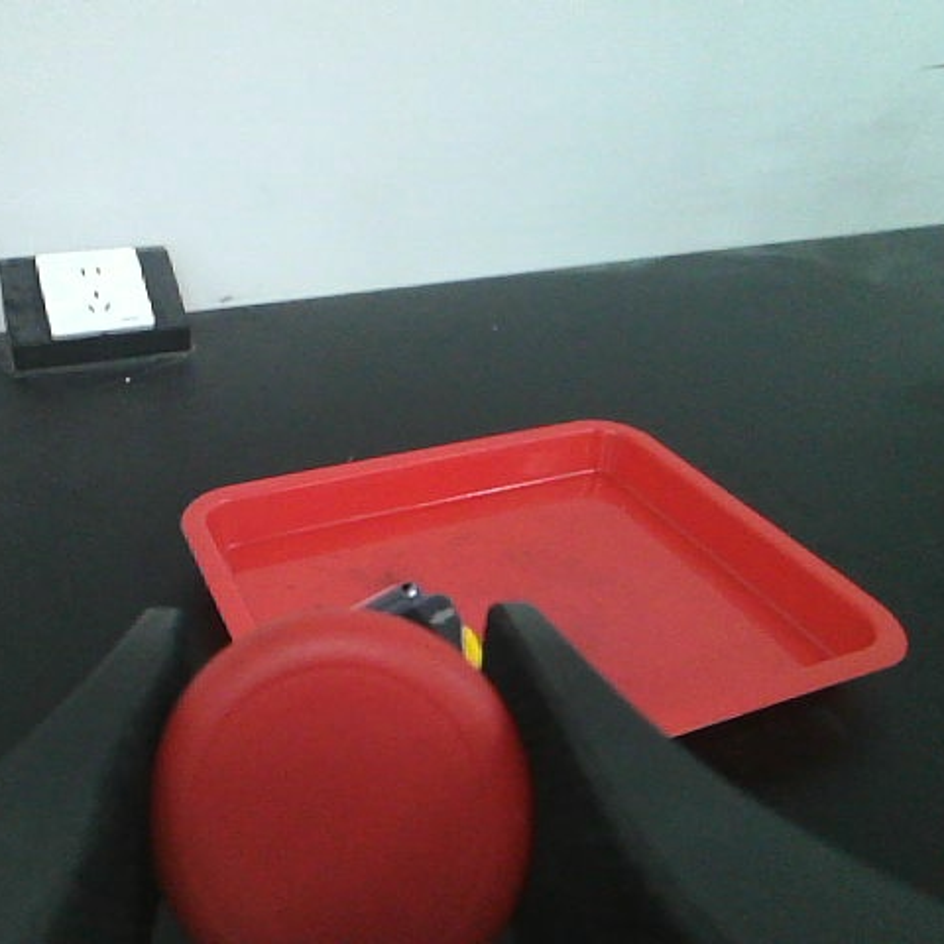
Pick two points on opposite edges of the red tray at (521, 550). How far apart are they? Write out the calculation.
Real span ≈ 37.5 cm
Edges: (235, 485), (904, 638)
Apparent span = √((904 - 235)² + (638 - 485)²) = 686 px
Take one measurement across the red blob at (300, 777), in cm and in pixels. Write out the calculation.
Real span ≈ 3.2 cm
Edges: (154, 777), (528, 777)
Apparent span = 528 - 154 = 374 px
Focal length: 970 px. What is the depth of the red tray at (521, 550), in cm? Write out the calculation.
Depth = focal length × real span / apparent span = 970 × 37.5 / 686 = 53.0 cm
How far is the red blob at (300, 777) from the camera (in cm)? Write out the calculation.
Depth = focal length × real span / apparent span = 970 × 3.2 / 374 = 8.3 cm
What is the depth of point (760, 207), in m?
1.147
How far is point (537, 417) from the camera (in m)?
0.768
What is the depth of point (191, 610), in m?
0.549
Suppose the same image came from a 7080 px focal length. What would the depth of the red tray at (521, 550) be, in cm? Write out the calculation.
Depth = focal length × real span / apparent span = 7080 × 37.5 / 686 = 387.0 cm
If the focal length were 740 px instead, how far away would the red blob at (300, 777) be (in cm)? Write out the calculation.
Depth = focal length × real span / apparent span = 740 × 3.2 / 374 = 6.3 cm
